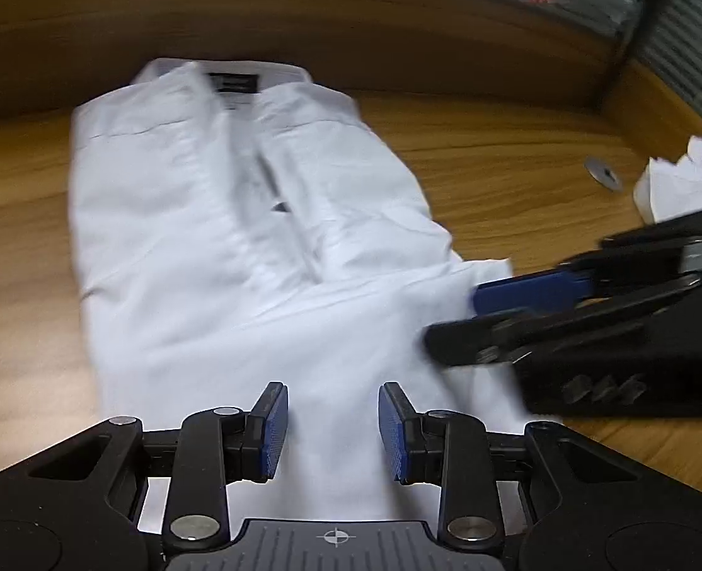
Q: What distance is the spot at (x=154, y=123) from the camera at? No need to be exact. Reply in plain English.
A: Roughly 12 in from the viewpoint.
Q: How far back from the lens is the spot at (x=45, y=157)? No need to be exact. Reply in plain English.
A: 12 in.
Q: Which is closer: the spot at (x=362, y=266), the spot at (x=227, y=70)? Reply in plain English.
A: The spot at (x=362, y=266) is closer to the camera.
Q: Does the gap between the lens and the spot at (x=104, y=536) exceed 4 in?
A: nope
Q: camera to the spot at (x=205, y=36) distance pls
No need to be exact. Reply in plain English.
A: Estimated at 14 in.
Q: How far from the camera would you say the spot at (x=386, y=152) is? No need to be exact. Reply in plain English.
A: The camera is 14 in from the spot at (x=386, y=152).
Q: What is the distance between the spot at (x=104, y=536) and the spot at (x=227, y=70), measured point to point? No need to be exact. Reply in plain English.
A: I'd say 16 in.
